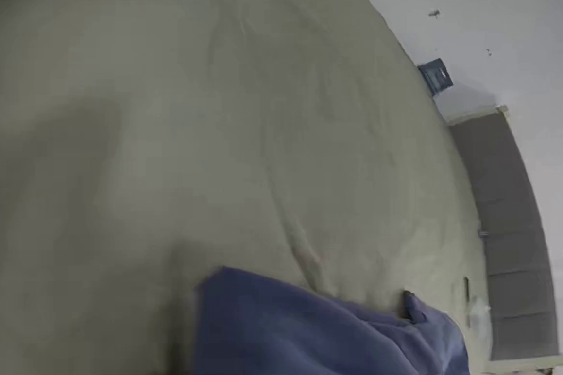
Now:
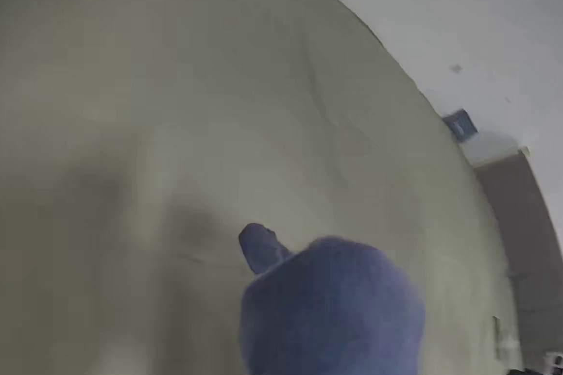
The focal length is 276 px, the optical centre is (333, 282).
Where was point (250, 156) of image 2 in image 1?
out of view
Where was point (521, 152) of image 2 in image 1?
[500, 110]
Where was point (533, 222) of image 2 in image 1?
[509, 182]
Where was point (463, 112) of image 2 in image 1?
[439, 62]
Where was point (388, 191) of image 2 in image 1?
[315, 54]
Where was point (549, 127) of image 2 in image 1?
[531, 89]
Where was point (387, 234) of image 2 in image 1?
[302, 92]
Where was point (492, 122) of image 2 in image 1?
[470, 75]
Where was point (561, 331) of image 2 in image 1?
[534, 299]
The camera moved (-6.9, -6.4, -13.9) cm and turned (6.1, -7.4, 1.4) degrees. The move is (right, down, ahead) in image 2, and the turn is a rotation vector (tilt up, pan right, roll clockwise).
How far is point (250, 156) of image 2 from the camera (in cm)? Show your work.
Same point in image 1: out of view, so can't triangulate
Depth by eye ≈ 19.5 cm
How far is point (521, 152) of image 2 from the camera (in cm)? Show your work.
Same point in image 1: (500, 110)
Lens distortion: too large to triangulate
Depth by eye ≈ 113.0 cm
